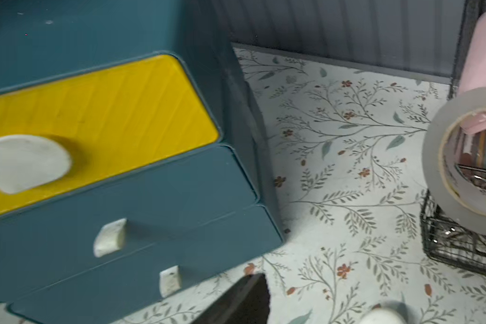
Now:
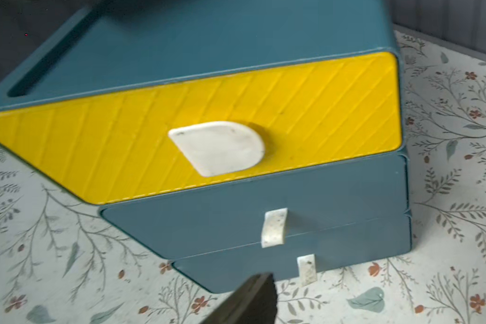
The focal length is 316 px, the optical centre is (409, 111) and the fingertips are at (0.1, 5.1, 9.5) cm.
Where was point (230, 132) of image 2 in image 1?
[25, 144]
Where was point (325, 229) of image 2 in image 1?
[177, 235]
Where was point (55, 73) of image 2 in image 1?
out of view
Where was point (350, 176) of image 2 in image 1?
[180, 176]
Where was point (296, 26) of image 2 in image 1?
[88, 47]
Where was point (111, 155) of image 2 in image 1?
out of view
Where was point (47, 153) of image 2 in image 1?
out of view
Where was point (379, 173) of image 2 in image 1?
[210, 167]
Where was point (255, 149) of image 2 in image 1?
[59, 157]
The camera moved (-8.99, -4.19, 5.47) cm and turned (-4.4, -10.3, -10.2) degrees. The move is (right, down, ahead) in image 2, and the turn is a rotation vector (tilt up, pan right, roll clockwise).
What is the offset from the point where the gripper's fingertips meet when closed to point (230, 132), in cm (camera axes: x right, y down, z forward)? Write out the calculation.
In image 1: (25, 144)
Lens distortion: small
Corrected for the turn = (25, 144) rotated by (4.4, 10.3, 10.2) degrees = (143, 64)
Parallax in x = 143 - 230 = -87 px
Pixels from centre = 143 - 409 = -266 px
Depth = (focal length × move right - pixels from centre × move ahead) / parallax = (316 × (-8.99) - (-266) × 5.47) / (-87) = (-2840.84 - (-1455.02)) / (-87) = -1385.82 / (-87) = 15.9 cm
Right of the camera = (x - centre x) × depth / focal length = (230 - 409) × 15.9 / 316 = -9.0 cm
Down from the camera = (y - centre y) × depth / focal length = (132 - 111) × 15.9 / 316 = 1.1 cm
From the fingertips = (right, down, depth) - fingertips = (-9.0, 1.1, 15.9) - (0.1, 5.1, 9.5) = (-9.1, -4.0, 6.4) cm
Between the fingers? no
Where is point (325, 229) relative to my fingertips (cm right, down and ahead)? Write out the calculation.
In image 1: (177, 235)
Lens distortion: small
Corrected for the turn = (177, 235) rotated by (4.4, 10.3, 10.2) degrees = (245, 164)
Parallax in x = 245 - 325 = -80 px
Pixels from centre = 245 - 409 = -164 px
Depth = (focal length × move right - pixels from centre × move ahead) / parallax = (316 × (-8.99) - (-164) × 5.47) / (-80) = (-2840.84 - (-897.08)) / (-80) = -1943.76 / (-80) = 24.3 cm
Right of the camera ≈ -6.5 cm
Down from the camera ≈ 8.4 cm
From the fingertips = (right, down, depth) - fingertips = (-6.5, 8.4, 24.3) - (0.1, 5.1, 9.5) = (-6.6, 3.3, 14.8) cm
Between the fingers? no
